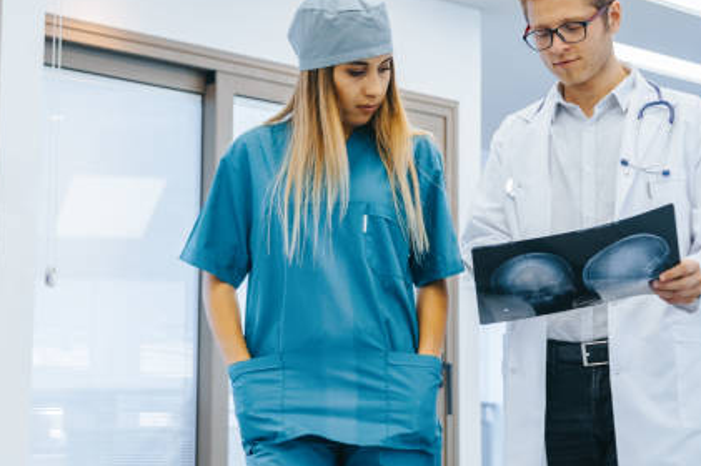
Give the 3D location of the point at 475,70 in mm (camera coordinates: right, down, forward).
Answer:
(572, -744, 5800)

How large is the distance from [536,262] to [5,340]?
2246mm

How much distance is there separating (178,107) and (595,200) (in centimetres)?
312

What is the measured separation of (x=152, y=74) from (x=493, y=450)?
220 inches

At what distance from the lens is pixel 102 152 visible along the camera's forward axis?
15.0 ft

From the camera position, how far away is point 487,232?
202cm

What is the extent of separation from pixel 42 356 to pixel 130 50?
1.12 meters

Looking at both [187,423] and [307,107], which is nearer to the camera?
[307,107]

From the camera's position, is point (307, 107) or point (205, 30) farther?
point (205, 30)

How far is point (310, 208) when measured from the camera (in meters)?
1.82

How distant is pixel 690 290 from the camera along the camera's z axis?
1.76 m

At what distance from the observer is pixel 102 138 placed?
15.0ft

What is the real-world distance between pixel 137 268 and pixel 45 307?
1.30ft

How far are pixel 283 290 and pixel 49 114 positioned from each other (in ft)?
9.10

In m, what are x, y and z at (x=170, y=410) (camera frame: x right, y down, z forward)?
(-0.66, 0.65, 4.69)

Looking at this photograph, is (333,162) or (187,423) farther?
(187,423)

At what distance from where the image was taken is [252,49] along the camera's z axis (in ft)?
16.2

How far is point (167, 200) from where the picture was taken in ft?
15.6

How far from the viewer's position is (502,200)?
2014mm

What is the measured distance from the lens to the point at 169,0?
15.3 ft

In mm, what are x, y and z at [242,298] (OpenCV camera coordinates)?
(-412, 250, 4839)
